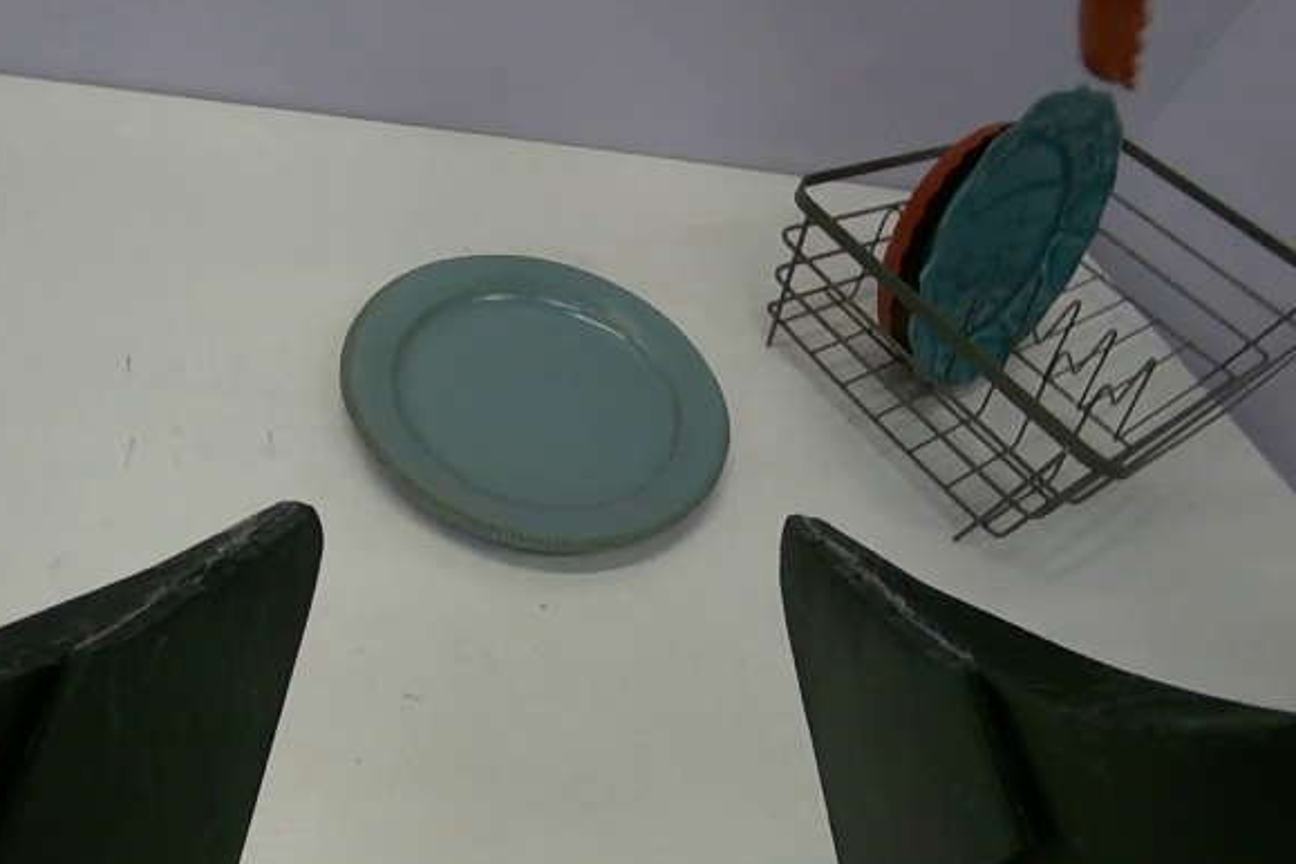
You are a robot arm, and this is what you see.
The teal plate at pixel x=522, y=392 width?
About 21.5 cm.

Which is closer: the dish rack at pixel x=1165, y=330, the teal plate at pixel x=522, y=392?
The teal plate.

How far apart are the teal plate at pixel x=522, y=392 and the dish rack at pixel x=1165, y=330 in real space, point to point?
About 62.0 cm.

